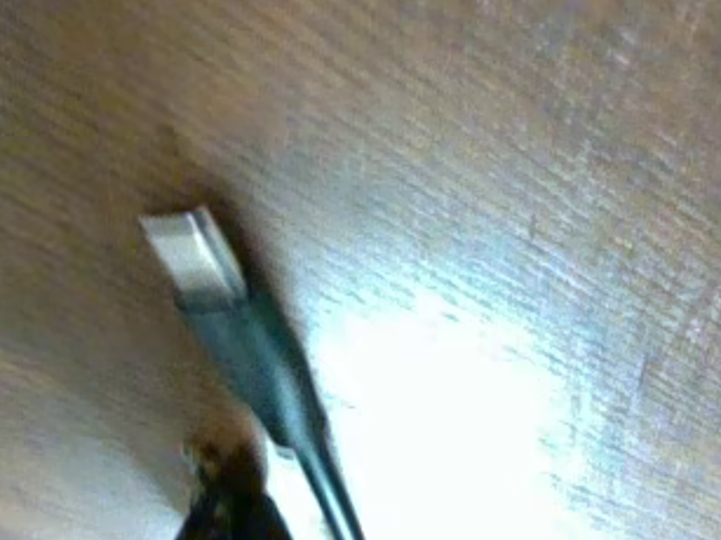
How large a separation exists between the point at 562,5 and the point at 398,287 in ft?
0.103

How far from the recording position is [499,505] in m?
0.109

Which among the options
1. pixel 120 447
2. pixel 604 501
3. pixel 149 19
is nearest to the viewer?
pixel 149 19

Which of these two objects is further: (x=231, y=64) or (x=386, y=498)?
(x=386, y=498)

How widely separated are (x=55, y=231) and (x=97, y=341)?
14mm

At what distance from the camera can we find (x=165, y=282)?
0.247 ft

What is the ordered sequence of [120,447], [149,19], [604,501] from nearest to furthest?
[149,19] → [120,447] → [604,501]

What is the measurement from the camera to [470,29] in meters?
0.068

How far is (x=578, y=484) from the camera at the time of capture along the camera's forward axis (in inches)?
4.33

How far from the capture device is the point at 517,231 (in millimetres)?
82

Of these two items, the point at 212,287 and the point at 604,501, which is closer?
the point at 212,287

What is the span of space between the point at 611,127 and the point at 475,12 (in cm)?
1.9

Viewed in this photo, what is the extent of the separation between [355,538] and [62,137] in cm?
6.5

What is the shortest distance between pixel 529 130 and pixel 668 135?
14 millimetres

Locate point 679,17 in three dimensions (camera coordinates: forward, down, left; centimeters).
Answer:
(7.2, -2.3, -2.8)

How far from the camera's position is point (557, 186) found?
0.080 m

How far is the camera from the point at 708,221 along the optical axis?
0.087 m

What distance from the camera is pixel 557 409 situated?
10.0cm

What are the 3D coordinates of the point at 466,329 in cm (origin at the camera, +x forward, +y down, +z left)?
(8.8, 0.7, -1.1)

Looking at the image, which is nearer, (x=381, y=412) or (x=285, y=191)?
(x=285, y=191)

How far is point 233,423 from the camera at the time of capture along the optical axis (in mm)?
89

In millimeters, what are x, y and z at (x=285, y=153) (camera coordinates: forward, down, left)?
(71, -11, 7)

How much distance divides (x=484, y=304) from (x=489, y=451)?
0.025 metres
